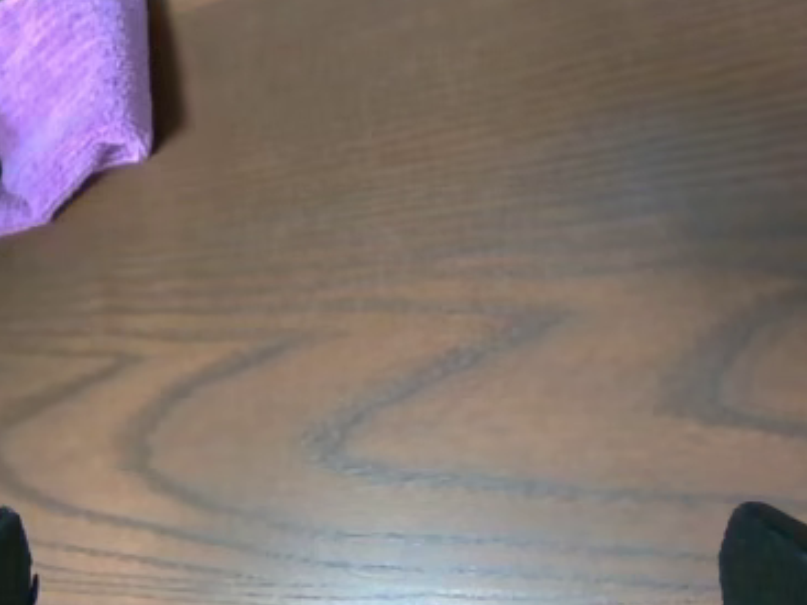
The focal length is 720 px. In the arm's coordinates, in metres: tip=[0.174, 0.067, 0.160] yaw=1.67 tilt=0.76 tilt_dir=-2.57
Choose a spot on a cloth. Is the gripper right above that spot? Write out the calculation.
Cloth: at (27, 91)
Where the gripper would land: (562, 504)
Error right in the image ~ -0.254 m
Error up in the image ~ 0.198 m
Image right, in the arm's axes = (cos(yaw), sin(yaw)) = (cos(1.67), sin(1.67)) = (-0.099, 0.995)
Image up, in the arm's axes = (-sin(yaw), cos(yaw)) = (-0.995, -0.099)
Move = error right * image right + error up * image up = -0.254 * (-0.099, 0.995) + 0.198 * (-0.995, -0.099) = (-0.172, -0.272) m
Target = tip + move = (0.174, 0.067) + (-0.172, -0.272) = (0.002, -0.205) m
Length of the move = sqrt((-0.172)**2 + (-0.272)**2) = 0.322 m
Lined up (within 0.02 m)? 0.322 >= 0.02, so no
